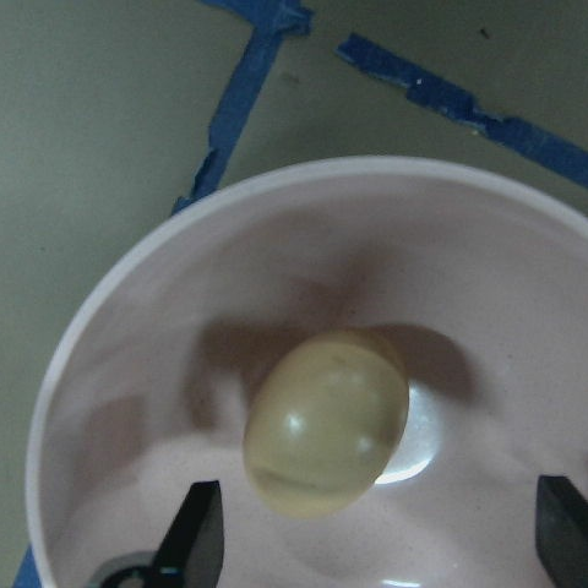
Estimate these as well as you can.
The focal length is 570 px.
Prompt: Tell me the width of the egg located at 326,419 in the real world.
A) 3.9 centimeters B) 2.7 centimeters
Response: A)

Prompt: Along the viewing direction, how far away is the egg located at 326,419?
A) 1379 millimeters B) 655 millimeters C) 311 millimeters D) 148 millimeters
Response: D)

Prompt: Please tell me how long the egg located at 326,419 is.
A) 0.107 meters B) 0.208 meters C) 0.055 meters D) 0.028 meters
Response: C)

